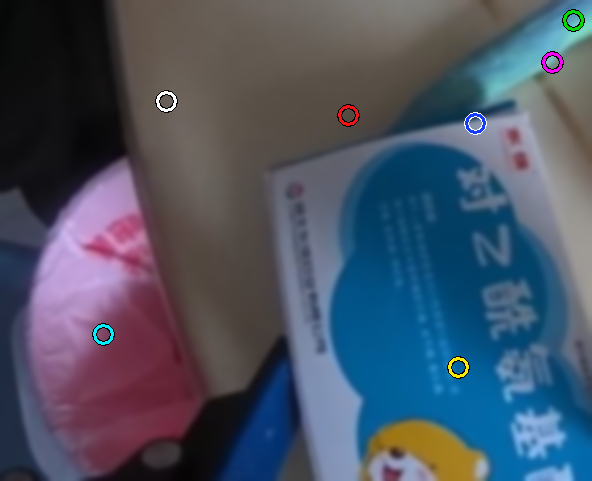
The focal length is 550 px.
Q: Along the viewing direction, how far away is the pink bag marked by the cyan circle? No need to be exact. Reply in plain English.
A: 48 cm or so.
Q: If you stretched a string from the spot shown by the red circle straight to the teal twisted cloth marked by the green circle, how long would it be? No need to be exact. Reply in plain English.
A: I'd say 7 cm.
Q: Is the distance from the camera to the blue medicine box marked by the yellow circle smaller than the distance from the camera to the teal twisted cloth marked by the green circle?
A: yes
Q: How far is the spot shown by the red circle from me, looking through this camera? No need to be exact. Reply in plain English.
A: 15 cm.
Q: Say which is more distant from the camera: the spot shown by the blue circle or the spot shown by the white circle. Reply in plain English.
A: The spot shown by the white circle sits farther back.
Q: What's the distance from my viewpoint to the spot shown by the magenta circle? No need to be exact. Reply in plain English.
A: I'd estimate 13 cm.
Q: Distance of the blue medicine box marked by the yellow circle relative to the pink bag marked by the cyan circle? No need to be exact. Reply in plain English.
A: Around 44 cm, point to point.
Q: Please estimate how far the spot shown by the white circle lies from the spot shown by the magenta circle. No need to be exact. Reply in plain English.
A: Just about 12 cm.
